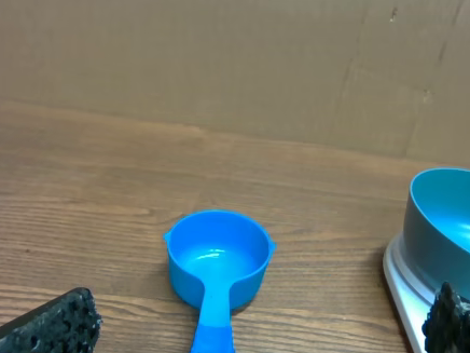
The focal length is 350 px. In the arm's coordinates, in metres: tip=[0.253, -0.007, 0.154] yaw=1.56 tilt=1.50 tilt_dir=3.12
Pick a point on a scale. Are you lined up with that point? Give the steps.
Scale: at (413, 295)
Spot straight below the gripper: below the picture
Offset right in the picture ≈ 0.156 m
Offset up in the picture ≈ 0.153 m
Picture right, in the arm's axes = (cos(yaw), sin(yaw)) = (cos(1.56), sin(1.56)) = (0.011, 1.000)
Picture up, in the arm's axes = (-sin(yaw), cos(yaw)) = (-1.000, 0.011)
Move = offset right × picture right + offset up × picture up = 0.156 × (0.011, 1.000) + 0.153 × (-1.000, 0.011) = (-0.151, 0.158) m
Goal = tip + move = (0.253, -0.007) + (-0.151, 0.158) = (0.102, 0.151) m
Distance to move = √((-0.151)² + 0.158²) = 0.219 m
Lined up (within 0.02 m)? 0.219 ≥ 0.02, so no
